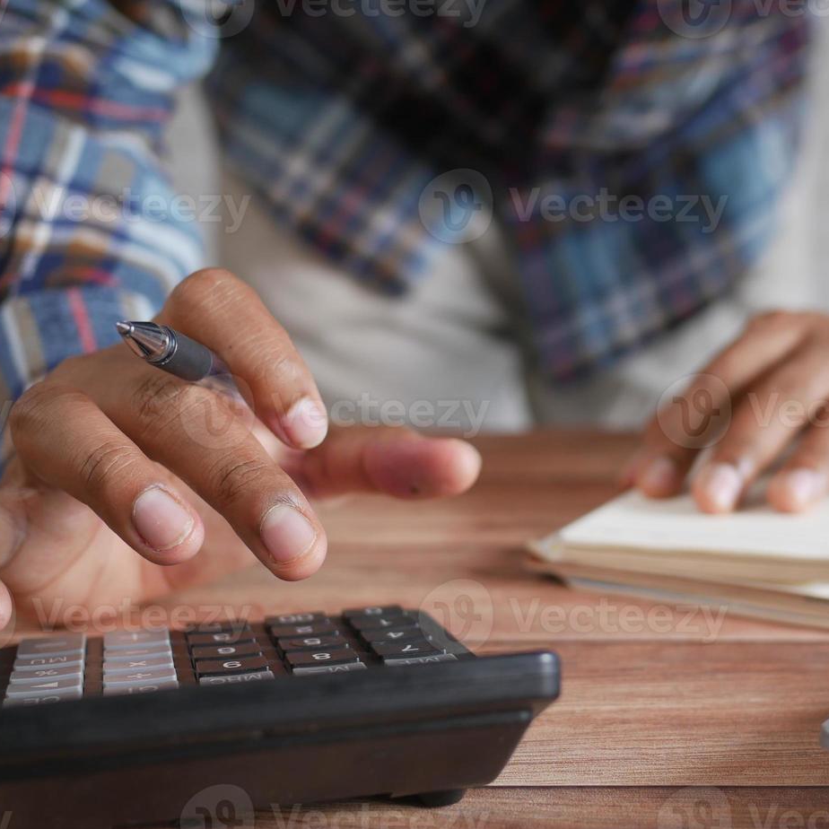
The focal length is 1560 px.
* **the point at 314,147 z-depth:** 803 mm
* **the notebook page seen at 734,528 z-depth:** 532 mm
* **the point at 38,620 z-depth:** 479 mm
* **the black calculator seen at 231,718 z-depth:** 341 mm
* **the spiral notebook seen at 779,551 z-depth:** 494 mm
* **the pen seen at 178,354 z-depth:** 423 mm
